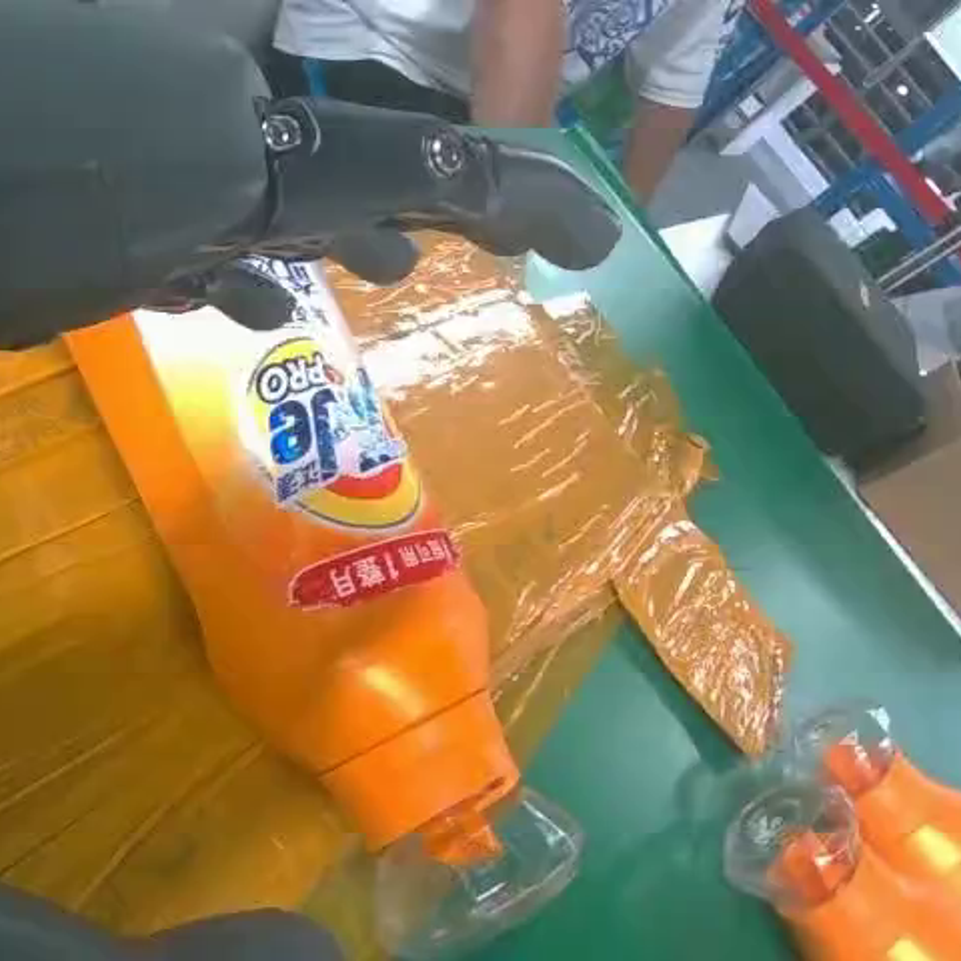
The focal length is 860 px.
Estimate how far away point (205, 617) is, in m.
0.24
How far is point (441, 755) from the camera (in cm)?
22.7
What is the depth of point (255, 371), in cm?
24.5
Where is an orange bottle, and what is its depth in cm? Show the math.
Position in the image: (335, 583)
Endpoints: (213, 666), (457, 557)
Apparent size = sqrt((457 - 213)^2 + (666 - 557)^2) = 267 px
Physical size ≈ 7.5 cm
Distance from the camera = focal length * physical size / apparent size = 860 * 7.5 / 267 = 24.2 cm
